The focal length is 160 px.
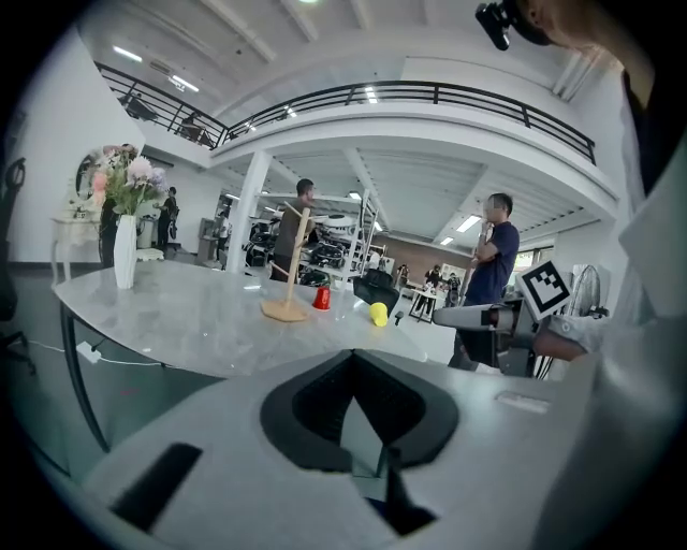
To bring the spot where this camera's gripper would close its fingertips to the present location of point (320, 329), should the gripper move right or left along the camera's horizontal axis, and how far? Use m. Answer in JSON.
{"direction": "left", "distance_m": 0.091}

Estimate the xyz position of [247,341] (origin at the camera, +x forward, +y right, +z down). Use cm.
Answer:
(31.0, -22.3, 15.3)

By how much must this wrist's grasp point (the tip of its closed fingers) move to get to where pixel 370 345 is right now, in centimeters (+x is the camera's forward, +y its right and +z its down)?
(32.6, 5.6, 15.6)

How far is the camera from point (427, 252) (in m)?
4.85

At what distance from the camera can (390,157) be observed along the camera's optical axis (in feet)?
7.30

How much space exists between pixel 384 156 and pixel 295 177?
99.24 inches

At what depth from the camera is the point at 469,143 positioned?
45.79 inches

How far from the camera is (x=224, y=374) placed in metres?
0.20

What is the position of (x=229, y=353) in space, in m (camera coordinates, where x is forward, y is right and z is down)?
(0.252, -0.230, 0.159)

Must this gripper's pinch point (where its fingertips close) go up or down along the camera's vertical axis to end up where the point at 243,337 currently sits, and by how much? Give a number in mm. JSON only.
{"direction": "down", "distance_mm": 96}

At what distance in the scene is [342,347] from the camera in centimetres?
39.6

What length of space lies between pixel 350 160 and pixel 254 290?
8.621 ft

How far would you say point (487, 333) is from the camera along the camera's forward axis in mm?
192

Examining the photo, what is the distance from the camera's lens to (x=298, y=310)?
20.75 inches

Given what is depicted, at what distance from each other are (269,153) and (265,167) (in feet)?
0.89

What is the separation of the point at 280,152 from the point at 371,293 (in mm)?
2779

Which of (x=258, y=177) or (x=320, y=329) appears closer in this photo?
(x=320, y=329)

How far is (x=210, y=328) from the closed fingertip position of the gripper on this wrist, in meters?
0.39

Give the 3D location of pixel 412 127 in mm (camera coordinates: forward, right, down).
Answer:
(1365, 711, -1603)

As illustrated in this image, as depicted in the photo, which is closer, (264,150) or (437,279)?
(264,150)

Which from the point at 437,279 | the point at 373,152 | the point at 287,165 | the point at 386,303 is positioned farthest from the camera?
the point at 437,279

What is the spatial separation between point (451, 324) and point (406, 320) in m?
3.95

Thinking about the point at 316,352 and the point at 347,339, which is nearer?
the point at 316,352

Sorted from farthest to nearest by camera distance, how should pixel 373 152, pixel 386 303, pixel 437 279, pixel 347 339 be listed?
pixel 437 279 → pixel 373 152 → pixel 386 303 → pixel 347 339

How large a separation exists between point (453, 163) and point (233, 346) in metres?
2.91

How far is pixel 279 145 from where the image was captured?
2084 millimetres

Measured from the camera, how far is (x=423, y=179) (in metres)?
2.57
